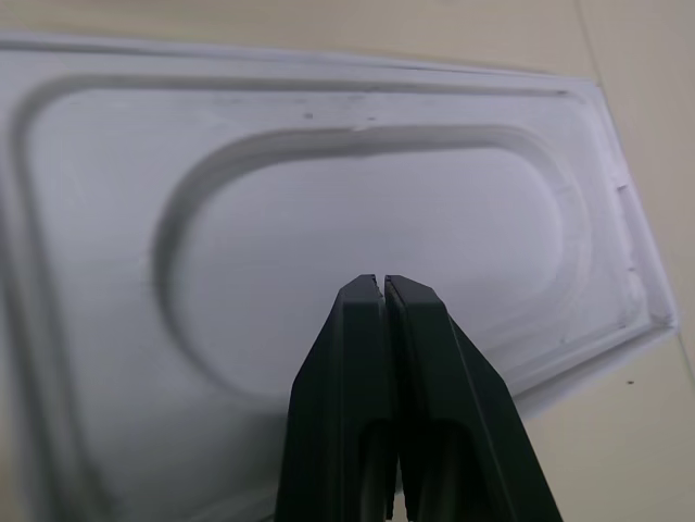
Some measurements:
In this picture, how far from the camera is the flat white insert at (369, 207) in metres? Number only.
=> 0.109
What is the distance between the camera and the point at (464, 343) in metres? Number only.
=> 0.071
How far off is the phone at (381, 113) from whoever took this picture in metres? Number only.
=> not in frame
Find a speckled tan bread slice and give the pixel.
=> not in frame
